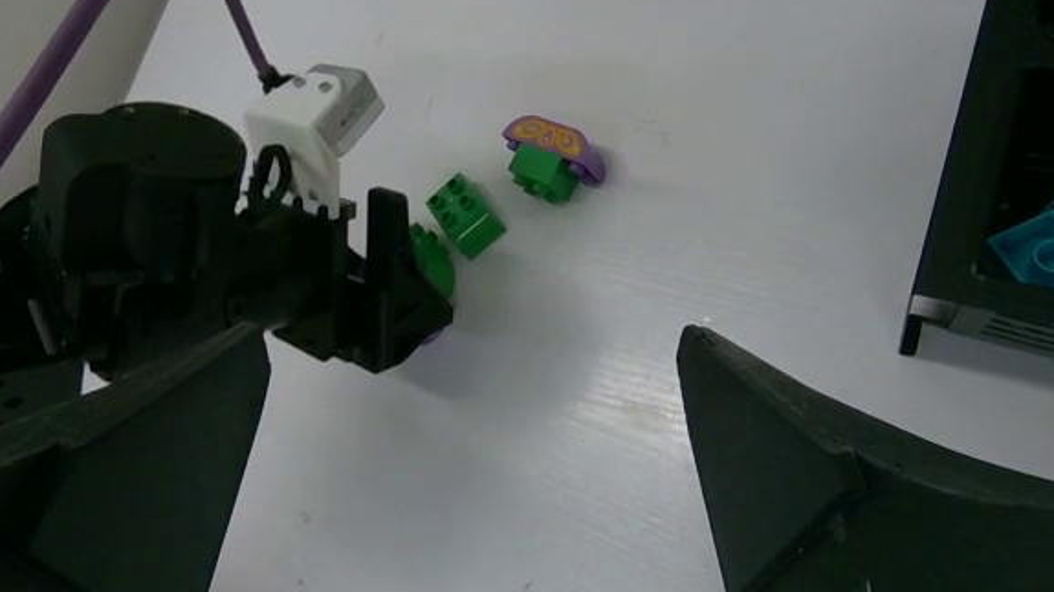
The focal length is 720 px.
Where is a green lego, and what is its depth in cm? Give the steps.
Pixel: (459, 208)
Edge pixels: (441, 189), (488, 245)
Span in pixels = √((488 − 441)² + (245 − 189)²) = 73 px
Real span ≈ 4.9 cm
Distance from the camera = focal length × real span ÷ span in pixels = 720 × 4.9 ÷ 73 = 48.3 cm
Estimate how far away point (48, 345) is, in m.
0.273
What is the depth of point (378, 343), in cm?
38.6
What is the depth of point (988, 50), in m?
0.247
